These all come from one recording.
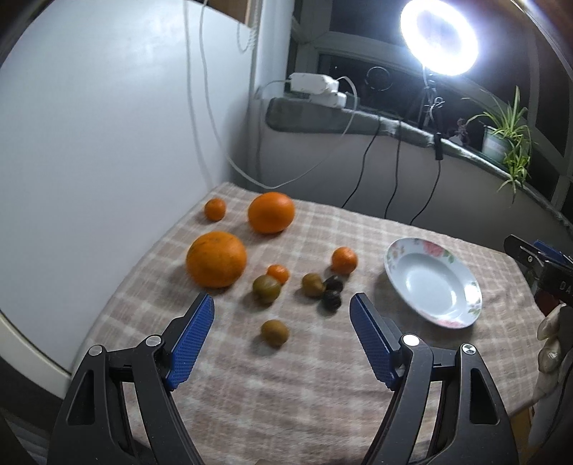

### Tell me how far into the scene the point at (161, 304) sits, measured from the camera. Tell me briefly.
Maybe 8.6 inches.

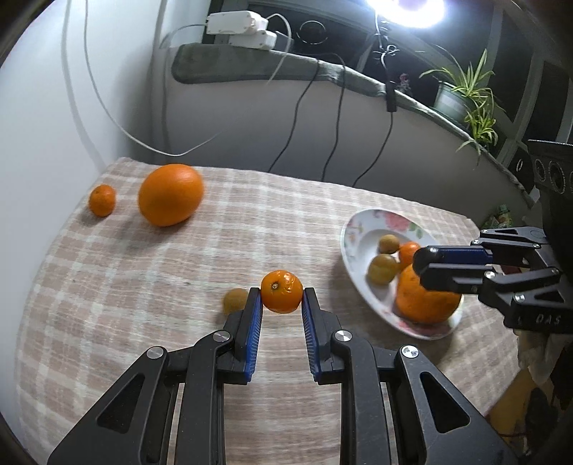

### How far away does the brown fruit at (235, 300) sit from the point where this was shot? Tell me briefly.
About 6.2 inches.

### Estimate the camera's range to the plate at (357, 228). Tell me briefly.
It's about 9.5 inches away.

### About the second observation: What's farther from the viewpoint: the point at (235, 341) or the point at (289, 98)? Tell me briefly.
Probably the point at (289, 98).

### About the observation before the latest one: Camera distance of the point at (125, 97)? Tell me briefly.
Somewhere near 6.6 inches.

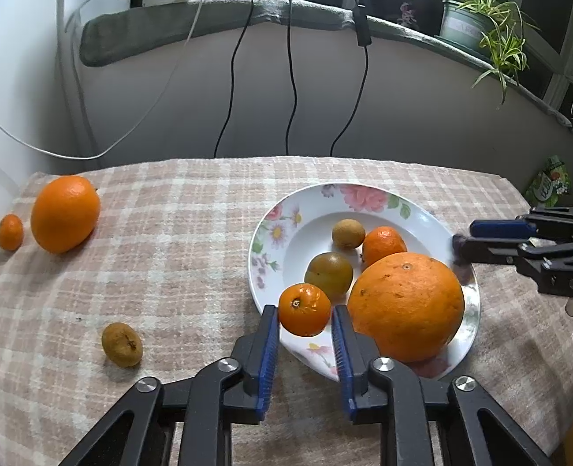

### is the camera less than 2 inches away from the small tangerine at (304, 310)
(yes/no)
No

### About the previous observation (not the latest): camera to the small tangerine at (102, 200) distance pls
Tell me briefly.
7.5 inches, roughly.

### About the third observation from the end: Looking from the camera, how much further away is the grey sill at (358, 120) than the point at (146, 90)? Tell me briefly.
By about 9.9 inches.

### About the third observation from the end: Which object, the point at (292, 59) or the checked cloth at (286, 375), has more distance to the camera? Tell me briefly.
The more distant is the point at (292, 59).

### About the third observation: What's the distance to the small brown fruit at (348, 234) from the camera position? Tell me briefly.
Close to 8.2 inches.

